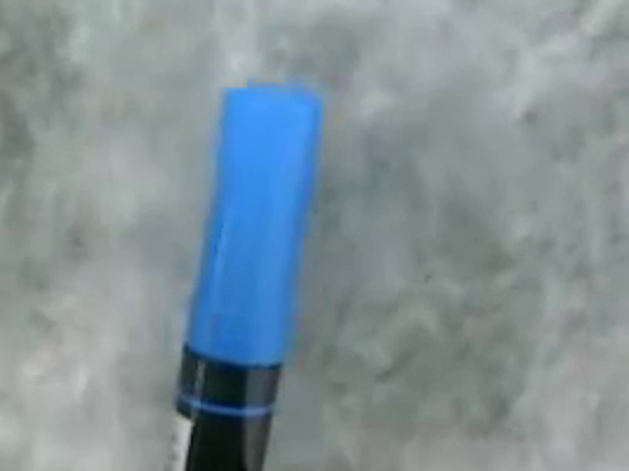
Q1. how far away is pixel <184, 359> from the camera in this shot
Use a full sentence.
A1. Pixel <184, 359> appears at a camera distance of 114mm.

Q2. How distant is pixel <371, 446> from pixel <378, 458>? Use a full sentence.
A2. Going straight from pixel <378, 458> to pixel <371, 446> covers 2mm.

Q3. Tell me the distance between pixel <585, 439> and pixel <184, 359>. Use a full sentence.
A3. Pixel <585, 439> and pixel <184, 359> are 48mm apart.

